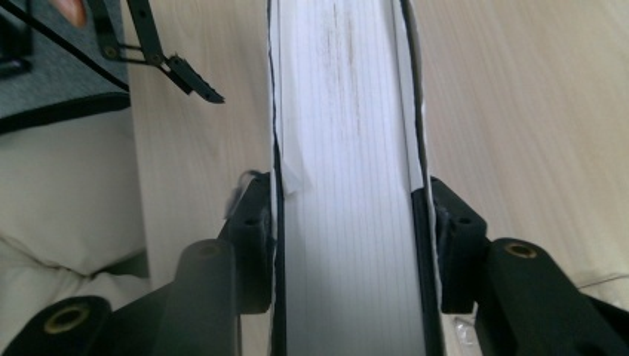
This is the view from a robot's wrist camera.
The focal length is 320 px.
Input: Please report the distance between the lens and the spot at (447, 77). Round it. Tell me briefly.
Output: Roughly 0.31 meters from the viewpoint.
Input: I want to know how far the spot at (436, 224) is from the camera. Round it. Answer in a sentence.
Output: It's roughly 0.08 meters from the lens.
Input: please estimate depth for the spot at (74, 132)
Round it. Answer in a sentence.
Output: I'd estimate 0.38 meters.
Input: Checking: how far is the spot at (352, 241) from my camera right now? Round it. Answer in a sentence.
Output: It's 0.08 meters away.
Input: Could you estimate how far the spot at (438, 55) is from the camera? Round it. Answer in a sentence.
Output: I'd estimate 0.32 meters.
